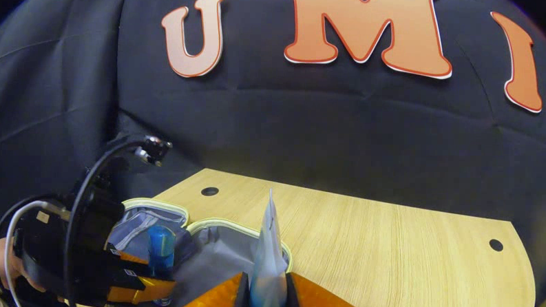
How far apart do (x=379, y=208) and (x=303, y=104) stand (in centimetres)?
36.5

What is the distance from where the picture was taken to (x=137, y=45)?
68.1 centimetres

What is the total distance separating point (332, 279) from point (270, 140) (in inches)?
16.85

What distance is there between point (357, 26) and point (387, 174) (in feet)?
1.319

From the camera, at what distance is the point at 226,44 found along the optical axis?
1.749ft

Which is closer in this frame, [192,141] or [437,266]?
[437,266]

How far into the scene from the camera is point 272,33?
468 millimetres

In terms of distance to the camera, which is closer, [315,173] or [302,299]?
[302,299]

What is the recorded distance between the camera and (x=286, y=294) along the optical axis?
0.346 ft

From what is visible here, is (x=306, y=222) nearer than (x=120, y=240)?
No

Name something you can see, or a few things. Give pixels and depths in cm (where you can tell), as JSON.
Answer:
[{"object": "suitcase", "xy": [226, 227], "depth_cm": 39.9}, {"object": "bottle", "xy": [160, 248]}, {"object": "white-and-blue tube", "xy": [269, 261], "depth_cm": 10.7}, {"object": "wooden table", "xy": [405, 255], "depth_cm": 36.1}]

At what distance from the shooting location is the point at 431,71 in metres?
0.342

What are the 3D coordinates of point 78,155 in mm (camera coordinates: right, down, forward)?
(-747, -19, 612)

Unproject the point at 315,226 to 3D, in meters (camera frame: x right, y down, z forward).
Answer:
(0.099, 0.191, 0.482)

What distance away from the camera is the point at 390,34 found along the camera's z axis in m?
0.349

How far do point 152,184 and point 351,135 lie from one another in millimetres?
823

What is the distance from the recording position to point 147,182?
2.824 feet

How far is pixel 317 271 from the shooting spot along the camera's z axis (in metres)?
0.349
